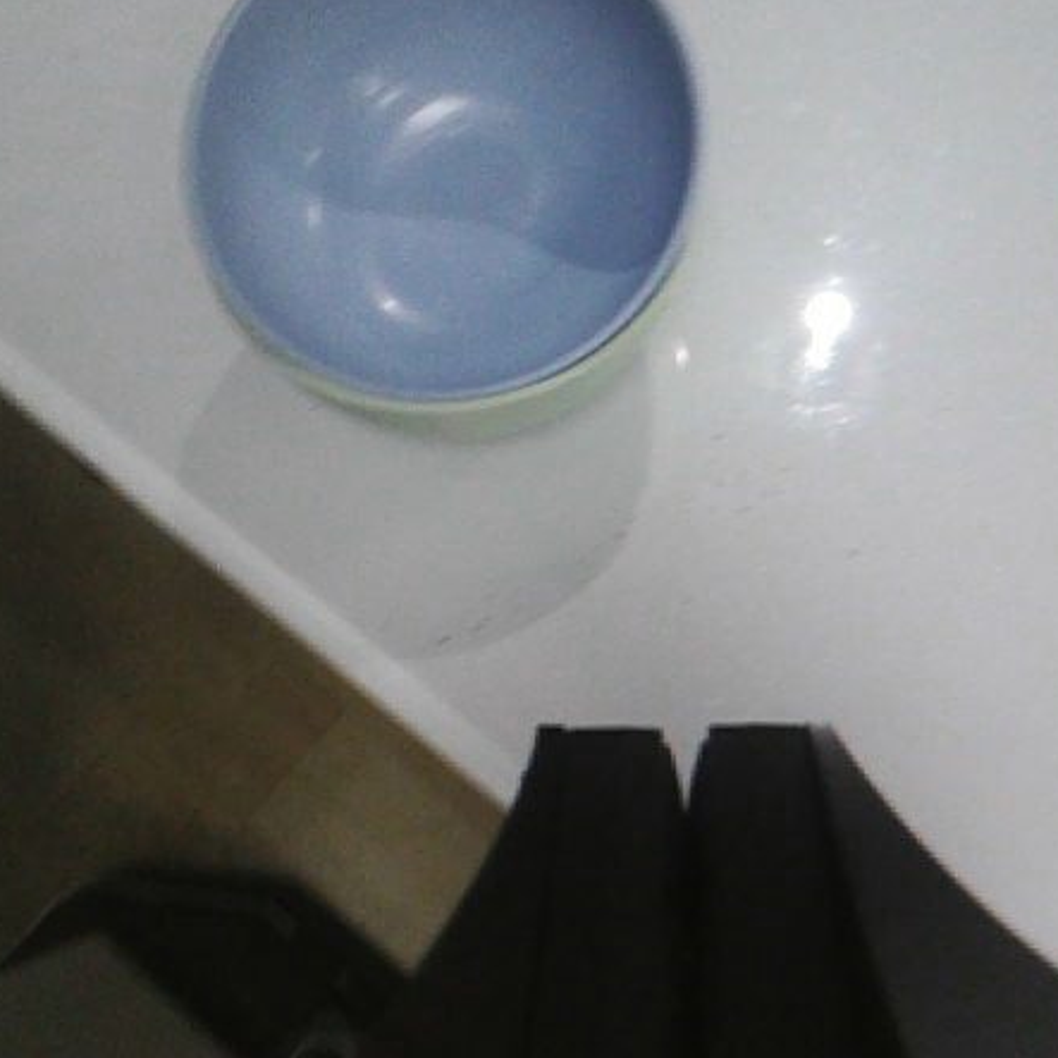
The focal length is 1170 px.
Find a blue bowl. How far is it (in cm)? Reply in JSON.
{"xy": [445, 142], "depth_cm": 36.6}
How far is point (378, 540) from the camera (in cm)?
34.6
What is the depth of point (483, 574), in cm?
34.2
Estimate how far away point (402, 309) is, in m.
0.355
